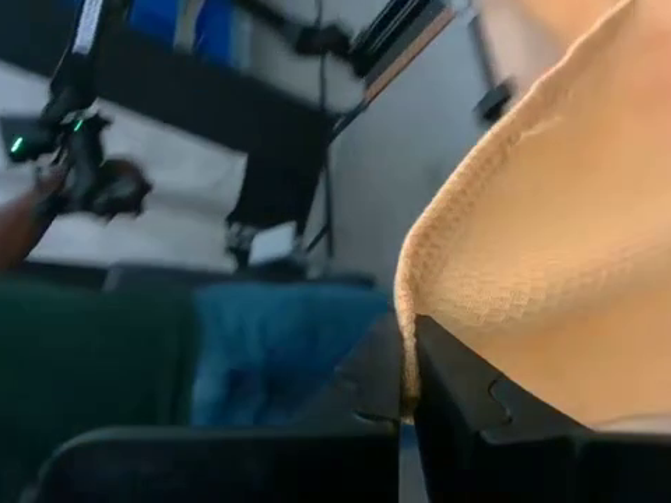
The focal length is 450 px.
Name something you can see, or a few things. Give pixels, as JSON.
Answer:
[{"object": "cloth", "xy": [617, 239]}]

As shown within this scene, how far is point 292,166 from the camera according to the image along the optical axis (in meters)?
2.514

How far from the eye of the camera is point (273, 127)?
2459 mm

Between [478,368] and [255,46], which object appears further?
[255,46]

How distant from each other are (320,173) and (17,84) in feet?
4.591

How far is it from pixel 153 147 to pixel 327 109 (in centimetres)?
102.4

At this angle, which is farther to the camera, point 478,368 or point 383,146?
point 383,146

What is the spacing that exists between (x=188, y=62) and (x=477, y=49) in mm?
1948

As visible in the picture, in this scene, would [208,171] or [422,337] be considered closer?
[422,337]

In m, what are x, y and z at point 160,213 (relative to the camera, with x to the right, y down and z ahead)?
(-0.816, -0.179, 2.182)

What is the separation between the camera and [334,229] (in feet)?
8.015

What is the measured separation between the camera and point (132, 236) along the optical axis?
212.5 centimetres

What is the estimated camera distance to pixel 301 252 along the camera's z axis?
1.380 metres

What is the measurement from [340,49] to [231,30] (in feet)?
10.096

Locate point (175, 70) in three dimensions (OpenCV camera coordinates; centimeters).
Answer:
(-75.1, -85.5, 219.6)

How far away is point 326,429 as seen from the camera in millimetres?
36

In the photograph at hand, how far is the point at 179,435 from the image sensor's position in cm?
3.6

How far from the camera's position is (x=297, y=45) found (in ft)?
2.678
